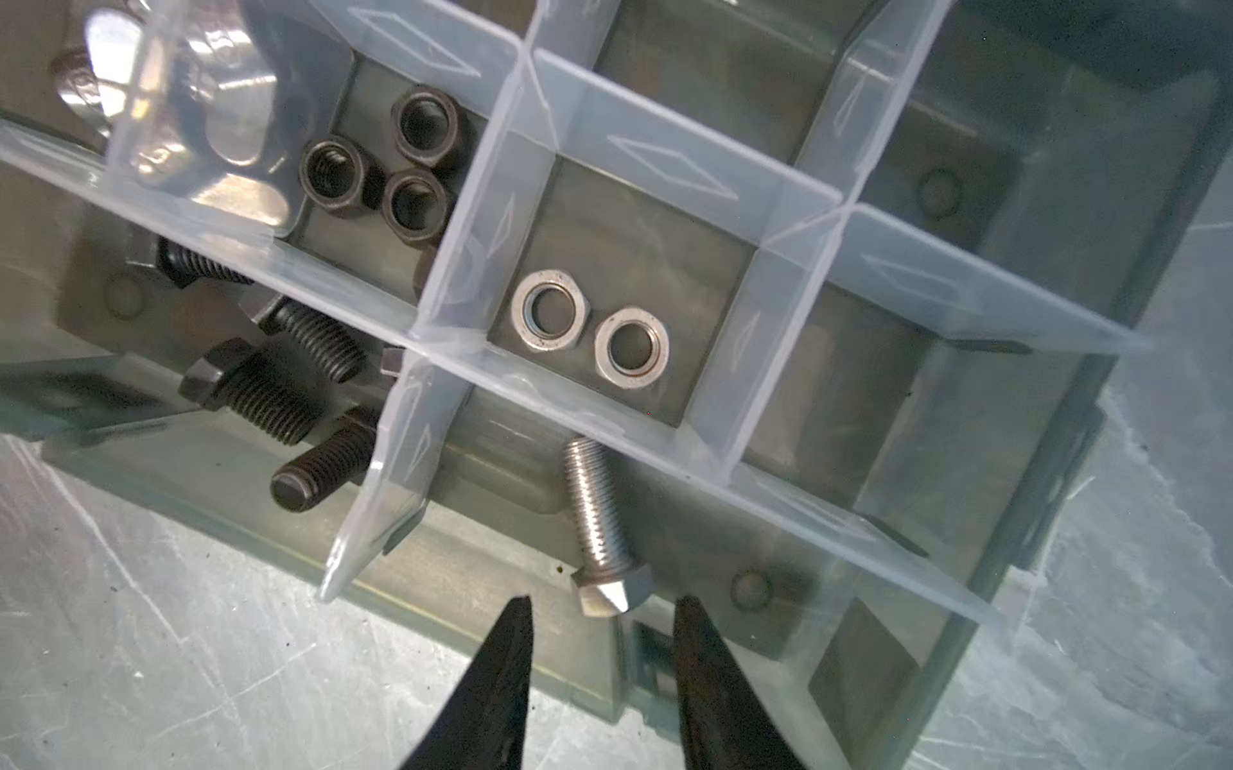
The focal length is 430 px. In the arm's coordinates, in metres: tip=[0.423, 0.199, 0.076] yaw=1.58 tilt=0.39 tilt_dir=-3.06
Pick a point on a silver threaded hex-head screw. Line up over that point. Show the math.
Silver threaded hex-head screw: pixel (614, 581)
Spot straight below the gripper: (602, 527)
Offset right in the picture ≈ 0.004 m
Offset up in the picture ≈ -0.014 m
Picture right, in the arm's axes = (cos(yaw), sin(yaw)) = (cos(1.58), sin(1.58)) = (-0.009, 1.000)
Picture up, in the arm's axes = (-sin(yaw), cos(yaw)) = (-1.000, -0.009)
Move = offset right · picture right + offset up · picture up = 0.004 · (-0.009, 1.000) + (-0.014) · (-1.000, -0.009) = (0.014, 0.004) m
Target = tip + move = (0.423, 0.199) + (0.014, 0.004) = (0.437, 0.203) m
Distance to move = √(0.014² + 0.004²) = 0.015 m
Lined up to begin with (within 0.02 m)? 0.015 < 0.02, so yes
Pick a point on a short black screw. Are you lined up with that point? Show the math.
Short black screw: pixel (318, 471)
Spot straight below the gripper: (602, 527)
Offset right in the picture ≈ -0.077 m
Offset up in the picture ≈ 0.023 m
Picture right, in the arm's axes = (cos(yaw), sin(yaw)) = (cos(1.58), sin(1.58)) = (-0.009, 1.000)
Picture up, in the arm's axes = (-sin(yaw), cos(yaw)) = (-1.000, -0.009)
Move = offset right · picture right + offset up · picture up = -0.077 · (-0.009, 1.000) + 0.023 · (-1.000, -0.009) = (-0.022, -0.077) m
Target = tip + move = (0.423, 0.199) + (-0.022, -0.077) = (0.401, 0.122) m
Distance to move = √((-0.022)² + (-0.077)²) = 0.080 m
Lined up (within 0.02 m)? 0.080 ≥ 0.02, so no
